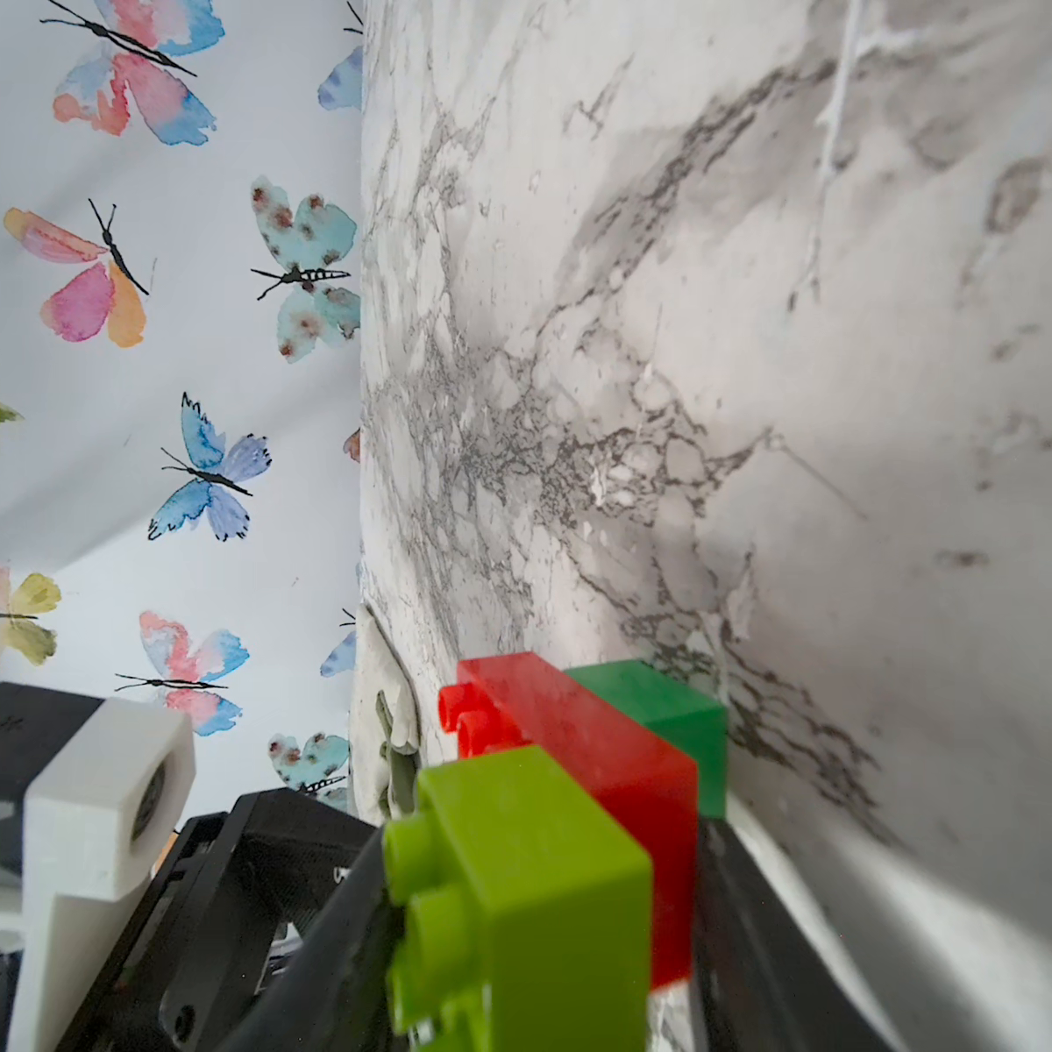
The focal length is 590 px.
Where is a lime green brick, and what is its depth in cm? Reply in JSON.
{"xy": [519, 878], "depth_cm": 6.3}
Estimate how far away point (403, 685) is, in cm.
38.0
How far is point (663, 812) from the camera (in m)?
0.085
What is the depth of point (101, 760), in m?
0.124
